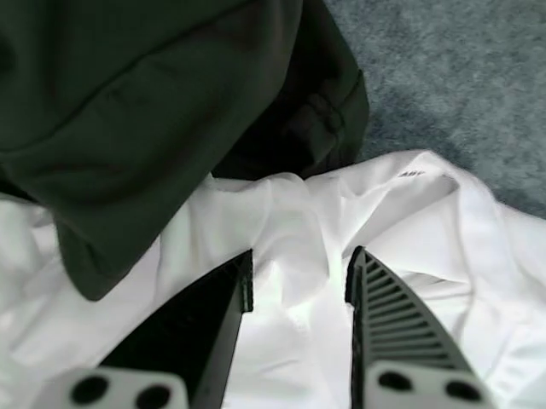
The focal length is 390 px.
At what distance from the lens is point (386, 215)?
145mm

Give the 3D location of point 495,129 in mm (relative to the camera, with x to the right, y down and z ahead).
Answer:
(88, -28, 150)

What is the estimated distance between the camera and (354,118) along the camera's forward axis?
14.0 centimetres

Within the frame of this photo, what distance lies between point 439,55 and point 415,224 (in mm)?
62

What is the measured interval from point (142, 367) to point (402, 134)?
0.120 metres

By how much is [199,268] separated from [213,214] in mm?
21

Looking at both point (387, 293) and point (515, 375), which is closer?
point (387, 293)

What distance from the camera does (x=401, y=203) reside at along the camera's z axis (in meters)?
0.145

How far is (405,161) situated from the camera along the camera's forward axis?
0.138 m

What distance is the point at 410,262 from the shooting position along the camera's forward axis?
0.474ft

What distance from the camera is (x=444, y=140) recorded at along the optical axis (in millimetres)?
150

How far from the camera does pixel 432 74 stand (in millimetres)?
143

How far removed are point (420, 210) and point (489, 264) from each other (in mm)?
32

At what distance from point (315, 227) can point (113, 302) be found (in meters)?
0.082

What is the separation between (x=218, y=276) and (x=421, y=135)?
94 mm

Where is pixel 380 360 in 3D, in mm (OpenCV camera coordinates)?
(25, 35, 86)

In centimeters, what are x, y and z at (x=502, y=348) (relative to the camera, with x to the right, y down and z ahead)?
(9.1, 5.7, 15.1)

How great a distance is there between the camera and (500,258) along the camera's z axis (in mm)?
143

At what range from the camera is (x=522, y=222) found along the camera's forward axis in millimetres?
142
